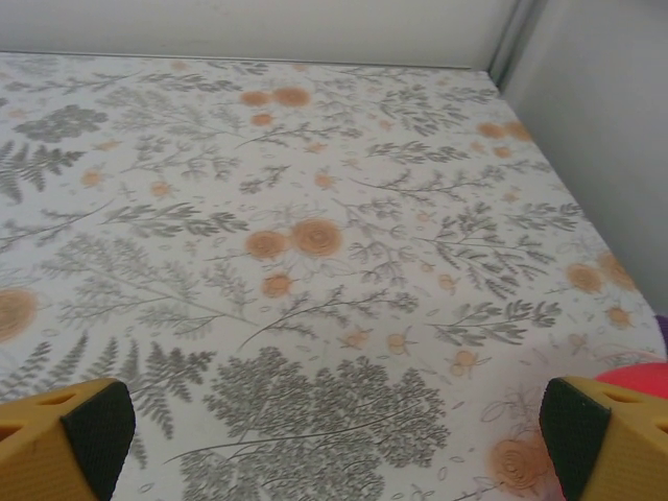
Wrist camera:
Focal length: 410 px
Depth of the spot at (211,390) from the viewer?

approximately 9.7 inches

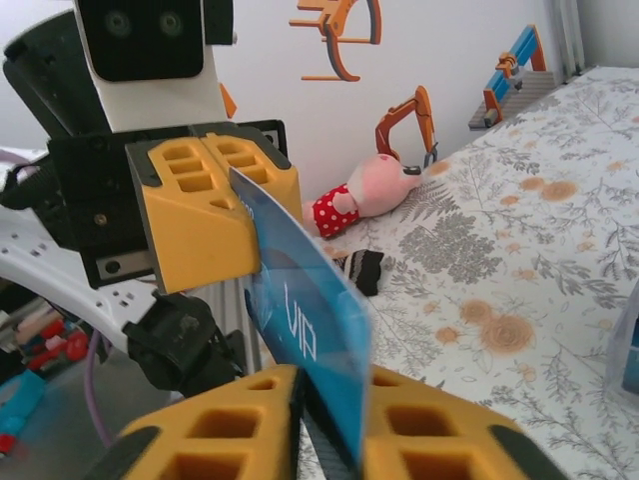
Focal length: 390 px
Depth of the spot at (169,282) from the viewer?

approximately 4.8 inches

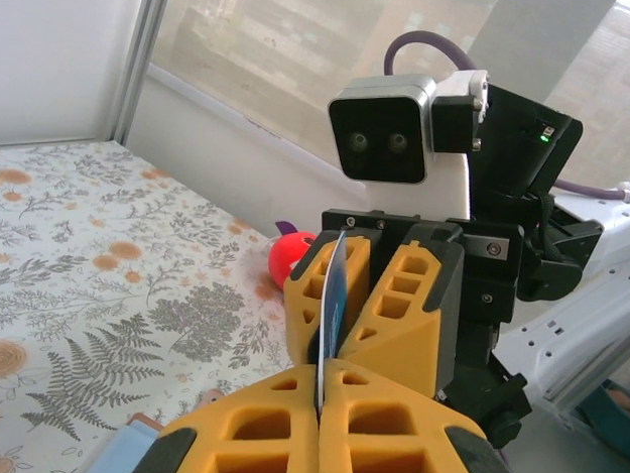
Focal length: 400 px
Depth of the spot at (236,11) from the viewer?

approximately 29.6 inches

